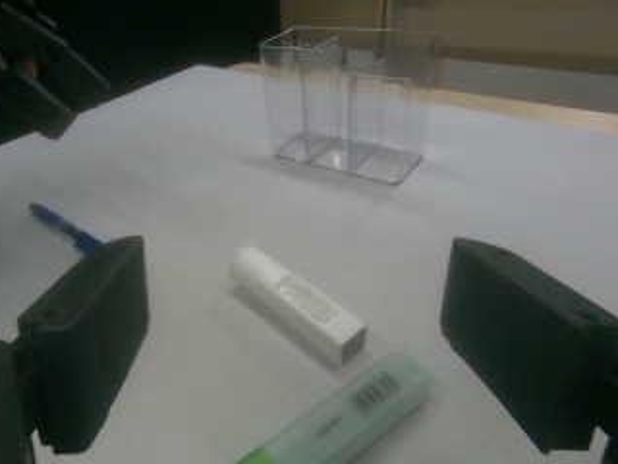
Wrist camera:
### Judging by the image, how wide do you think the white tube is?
around 0.024 metres

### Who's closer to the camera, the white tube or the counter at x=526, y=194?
the white tube

